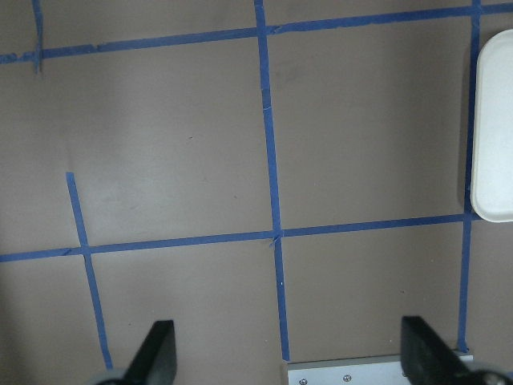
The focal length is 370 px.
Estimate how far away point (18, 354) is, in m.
0.515
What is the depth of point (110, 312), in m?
0.499
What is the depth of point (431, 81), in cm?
42.7
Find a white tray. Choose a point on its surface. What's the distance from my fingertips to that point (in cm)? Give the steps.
Where the fingertips would meet: at (285, 326), depth ≈ 16.0 cm
White tray: at (492, 168), depth ≈ 44.9 cm
Ahead = object depth - fingertip depth = 44.9 - 16.0 = 28.9 cm
Right of the fingertips ≈ 27.2 cm
Down from the fingertips ≈ -8.7 cm
Total distance = sqrt(ahead^2 + right^2 + down^2) = sqrt(28.9^2 + 27.2^2 + (-8.7)^2) = 40.6 cm
